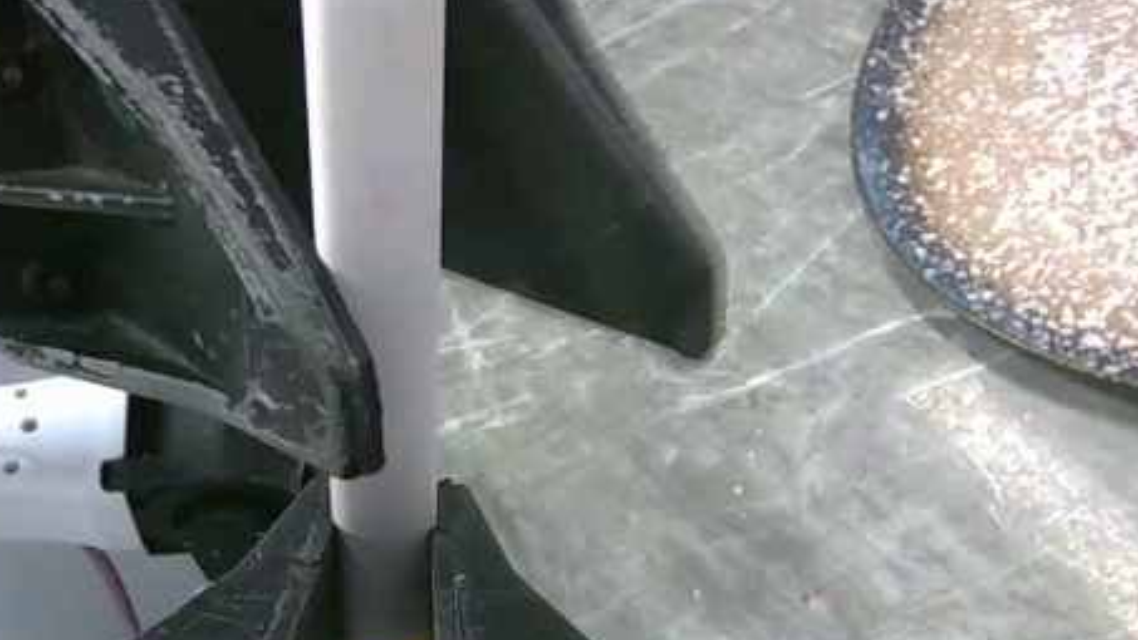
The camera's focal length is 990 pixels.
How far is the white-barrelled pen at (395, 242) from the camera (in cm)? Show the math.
Physical size ≈ 1.4 cm
Edges: (315, 242), (440, 242)
Size in the image = 440 - 315 = 125 px
Depth = focal length × physical size / size in the image = 990 × 1.4 / 125 = 11.1 cm
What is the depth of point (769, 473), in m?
0.391
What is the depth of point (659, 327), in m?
0.114
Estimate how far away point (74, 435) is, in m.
0.379
